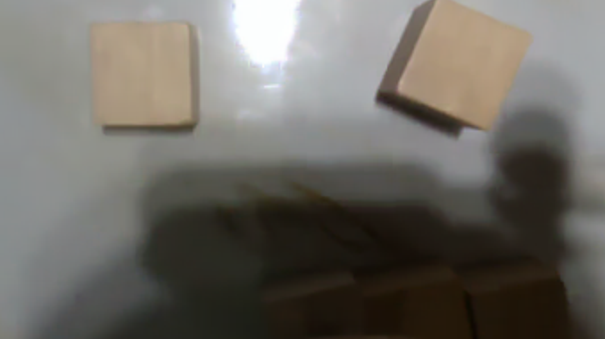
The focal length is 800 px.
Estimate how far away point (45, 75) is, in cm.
26.3
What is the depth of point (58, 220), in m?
0.27
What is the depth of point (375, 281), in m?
0.26
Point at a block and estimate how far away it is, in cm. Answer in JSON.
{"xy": [461, 50], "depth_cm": 23.2}
